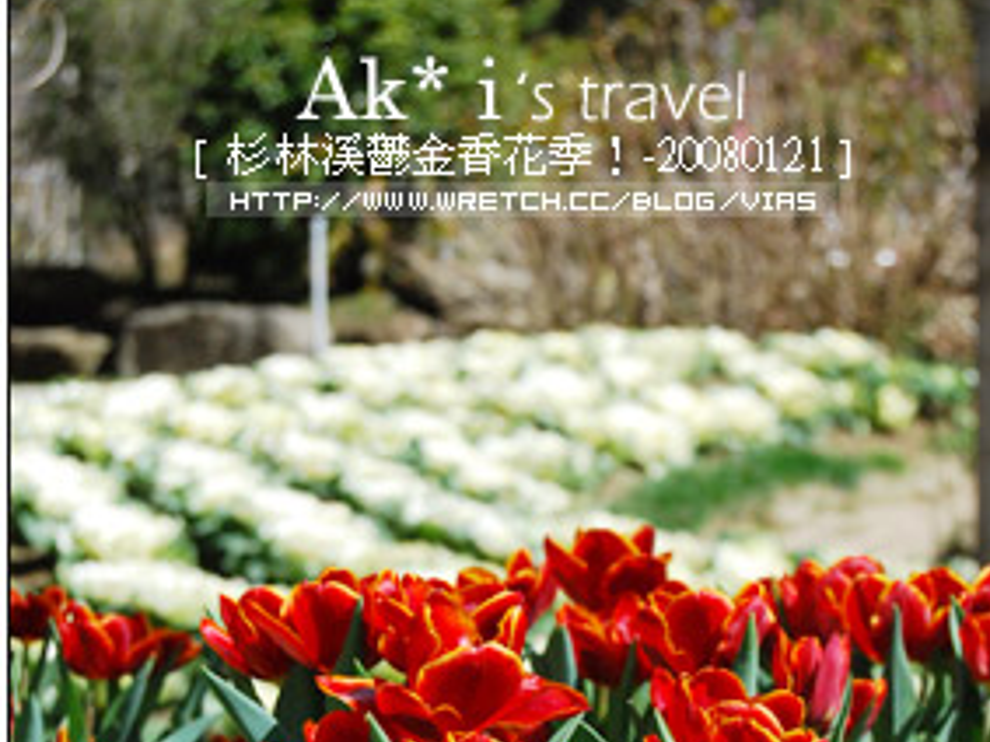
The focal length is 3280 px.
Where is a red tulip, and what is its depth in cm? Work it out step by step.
Position in the image: (463, 698)
Edge pixels: (330, 694), (582, 694)
Size in the image = 582 - 330 = 252 px
Physical size ≈ 11.1 cm
Depth = focal length × physical size / size in the image = 3280 × 11.1 / 252 = 144.5 cm
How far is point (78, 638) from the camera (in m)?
1.73
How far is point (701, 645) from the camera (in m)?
1.58
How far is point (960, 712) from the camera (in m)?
1.70
